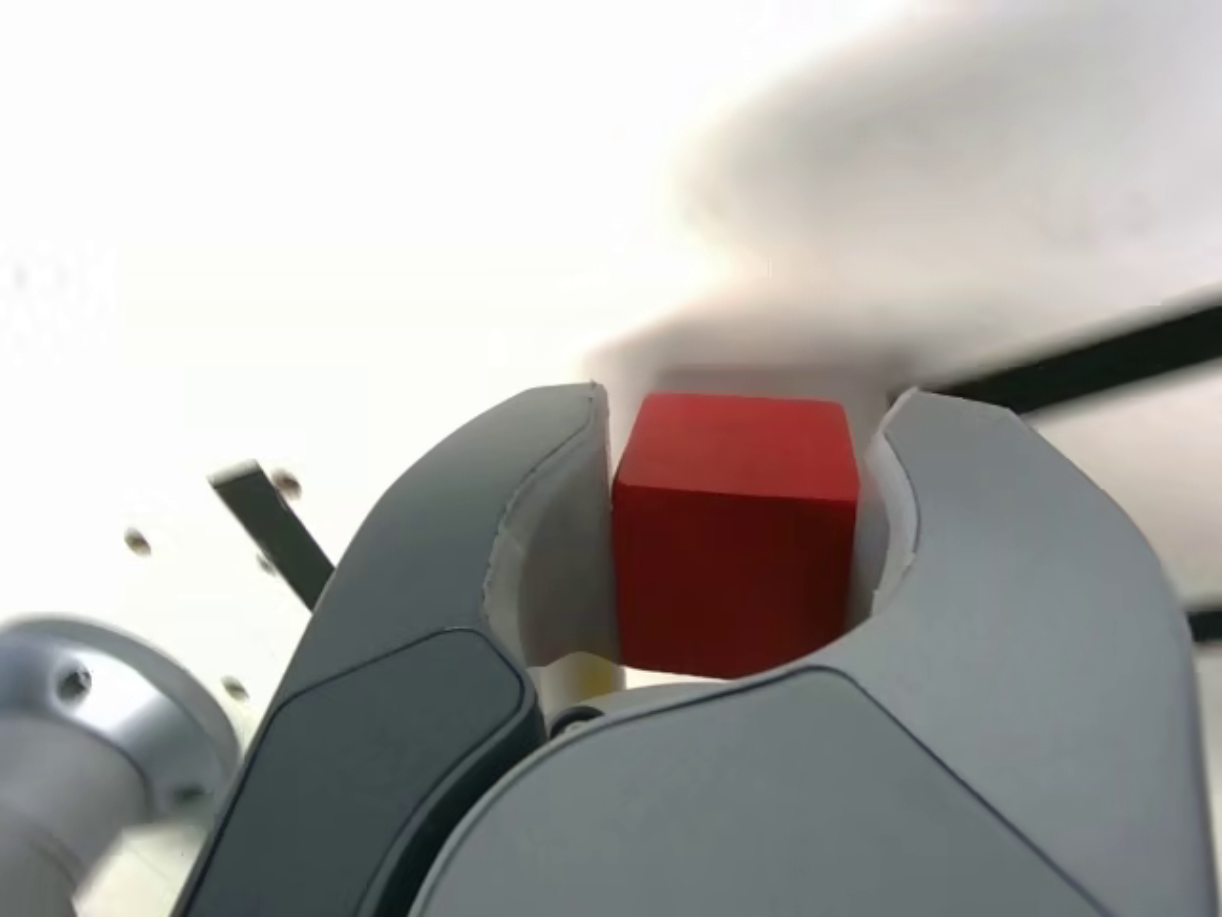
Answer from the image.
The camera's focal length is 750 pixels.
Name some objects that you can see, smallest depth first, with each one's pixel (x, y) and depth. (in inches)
- black strip: [1182, 341]; 6.5 in
- black strip: [1205, 623]; 7.9 in
- black strip: [247, 491]; 8.8 in

